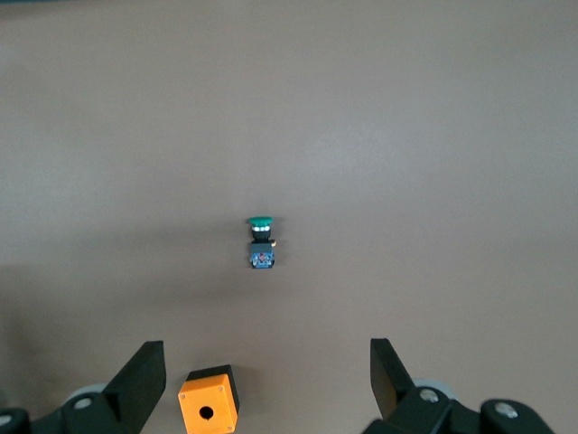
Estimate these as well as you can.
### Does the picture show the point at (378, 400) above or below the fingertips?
Below.

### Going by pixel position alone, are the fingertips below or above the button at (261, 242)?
Below.

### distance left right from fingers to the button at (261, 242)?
Left by 31 mm.

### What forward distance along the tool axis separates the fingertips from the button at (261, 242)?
377 mm.

